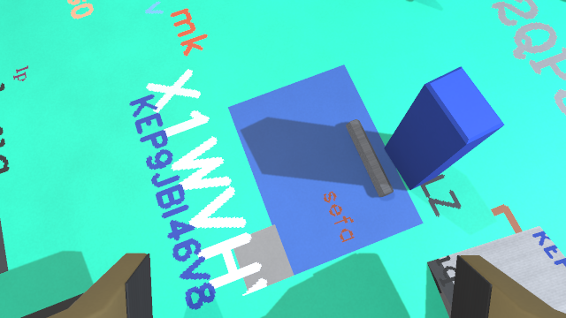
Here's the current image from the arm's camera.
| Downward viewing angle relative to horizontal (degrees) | 72° |
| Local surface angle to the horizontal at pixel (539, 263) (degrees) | 24° |
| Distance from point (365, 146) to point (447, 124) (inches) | 1.9 inches |
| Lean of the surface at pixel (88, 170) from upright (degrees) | 90° |
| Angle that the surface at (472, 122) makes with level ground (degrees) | 0° |
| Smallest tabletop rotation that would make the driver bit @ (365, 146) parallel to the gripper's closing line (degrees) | 69° |
